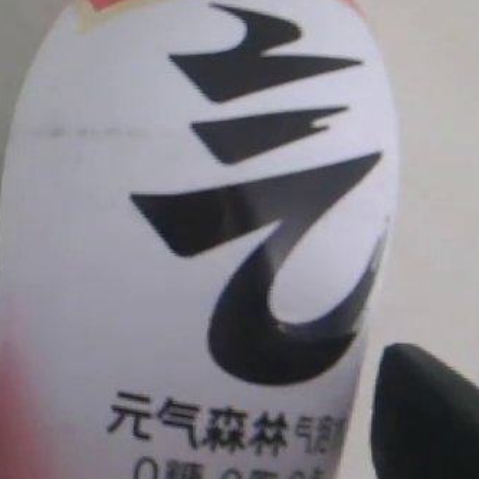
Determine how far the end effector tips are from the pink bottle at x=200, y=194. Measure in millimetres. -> 44 mm.
